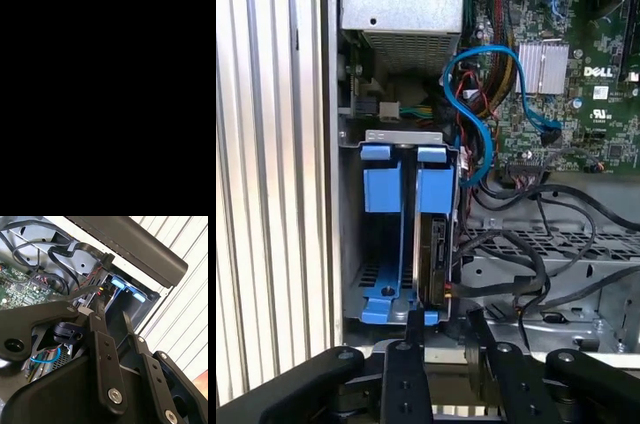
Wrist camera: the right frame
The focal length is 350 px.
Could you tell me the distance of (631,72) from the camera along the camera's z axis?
12.31 inches

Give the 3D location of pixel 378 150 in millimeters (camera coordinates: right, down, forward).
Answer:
(-28, -35, 198)

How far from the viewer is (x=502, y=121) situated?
1.097 feet

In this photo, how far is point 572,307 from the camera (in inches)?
11.45

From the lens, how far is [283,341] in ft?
1.284

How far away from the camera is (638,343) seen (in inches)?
9.03

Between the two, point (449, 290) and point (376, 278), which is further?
point (376, 278)

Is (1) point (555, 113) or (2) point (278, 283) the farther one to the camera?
(2) point (278, 283)

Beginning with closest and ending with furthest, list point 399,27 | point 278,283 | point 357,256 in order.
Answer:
point 399,27, point 357,256, point 278,283

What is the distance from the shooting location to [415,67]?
27.5 centimetres

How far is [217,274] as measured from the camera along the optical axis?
0.372 metres

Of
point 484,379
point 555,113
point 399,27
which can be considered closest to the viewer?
point 484,379

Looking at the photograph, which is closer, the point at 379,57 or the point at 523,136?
the point at 379,57

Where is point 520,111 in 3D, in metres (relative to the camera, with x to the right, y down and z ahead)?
(0.086, -0.095, 0.332)

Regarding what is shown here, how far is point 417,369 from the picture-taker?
0.101m

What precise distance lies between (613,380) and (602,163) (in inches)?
11.61

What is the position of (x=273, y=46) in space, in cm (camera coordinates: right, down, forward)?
(-14.8, -15.8, 32.7)

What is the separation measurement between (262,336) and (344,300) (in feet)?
0.747

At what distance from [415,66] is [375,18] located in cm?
9.9

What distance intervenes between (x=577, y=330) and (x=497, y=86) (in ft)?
0.643

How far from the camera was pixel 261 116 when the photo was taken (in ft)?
1.116

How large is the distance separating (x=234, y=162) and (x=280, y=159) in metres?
0.048

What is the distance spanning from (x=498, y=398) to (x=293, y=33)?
0.353 metres
